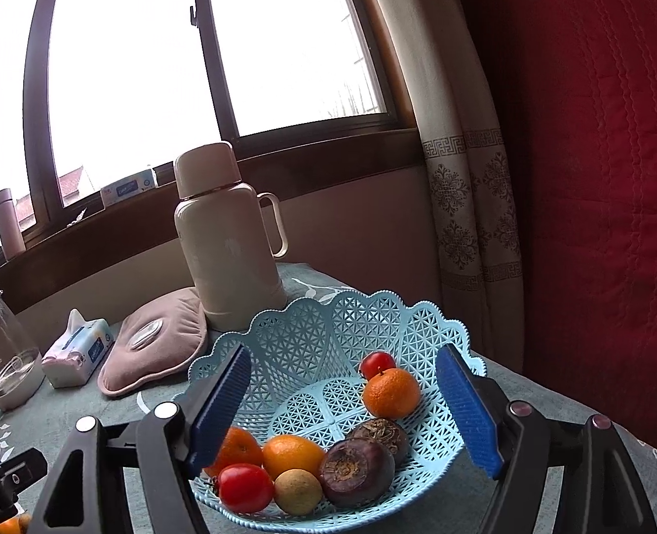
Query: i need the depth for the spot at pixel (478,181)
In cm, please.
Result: around 74.2 centimeters
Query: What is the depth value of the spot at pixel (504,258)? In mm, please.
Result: around 779 millimeters
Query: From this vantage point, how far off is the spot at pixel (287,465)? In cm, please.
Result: around 14.5 centimeters
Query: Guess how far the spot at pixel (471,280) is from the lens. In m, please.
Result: around 0.825 meters
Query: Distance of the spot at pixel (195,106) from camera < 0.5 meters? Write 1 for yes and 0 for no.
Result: 0
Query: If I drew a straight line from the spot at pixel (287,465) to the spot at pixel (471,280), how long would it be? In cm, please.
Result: around 81.5 centimeters
